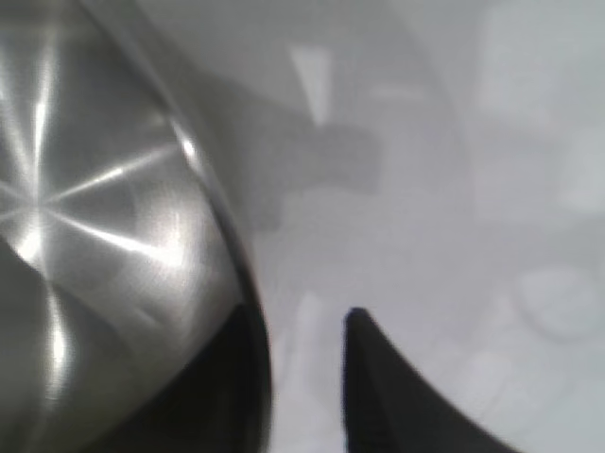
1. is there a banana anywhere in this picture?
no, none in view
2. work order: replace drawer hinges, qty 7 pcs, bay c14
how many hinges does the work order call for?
7 pcs
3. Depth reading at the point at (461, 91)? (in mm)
197 mm
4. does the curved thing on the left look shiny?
yes, it has bright streaks of reflected light on it.
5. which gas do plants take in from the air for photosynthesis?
carbon dioxide
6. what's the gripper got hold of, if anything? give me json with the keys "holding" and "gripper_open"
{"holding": null, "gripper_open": true}
